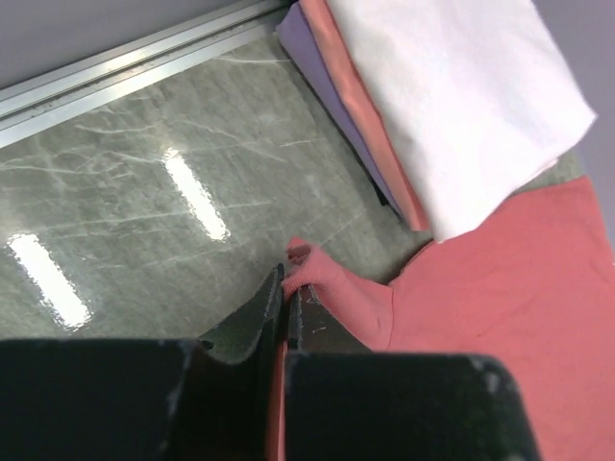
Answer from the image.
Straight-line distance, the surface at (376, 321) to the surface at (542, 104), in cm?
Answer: Around 24.2 cm.
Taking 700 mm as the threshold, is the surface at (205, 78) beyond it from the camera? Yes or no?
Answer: No.
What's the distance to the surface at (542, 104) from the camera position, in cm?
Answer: Around 33.0 cm.
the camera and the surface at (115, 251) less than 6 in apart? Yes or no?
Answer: No.
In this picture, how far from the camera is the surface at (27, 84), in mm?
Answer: Around 284 mm.
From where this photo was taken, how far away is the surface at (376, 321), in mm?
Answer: Around 306 mm.
